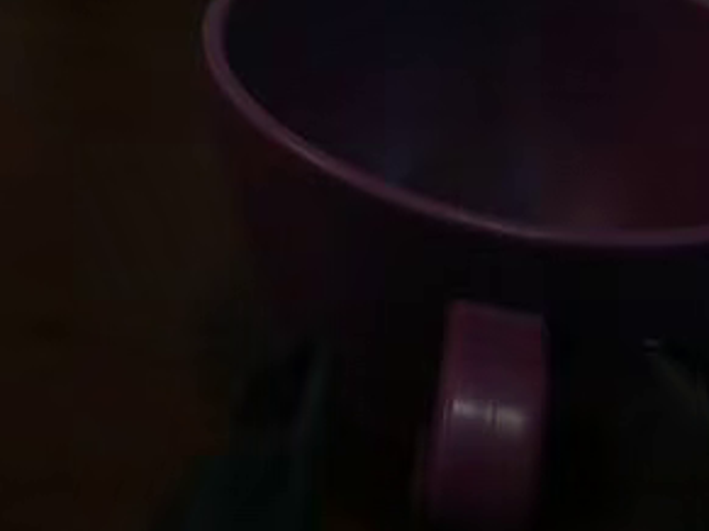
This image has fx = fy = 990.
The depth of the point at 28,432 is 16 cm.
The distance from the camera to the point at 347,174 is 11 cm.
The distance from the camera to the point at 483,410 is 10 cm.
Ranking the point at 663,298 and the point at 683,113 by depth, the farther comes out as the point at 683,113.
The range from the camera to the point at 118,298 is 19 cm.
The point at 663,298 lies at a distance from the point at 683,113 of about 7 cm.
Seen from the camera, the point at 522,132 lies at a depth of 19 cm.
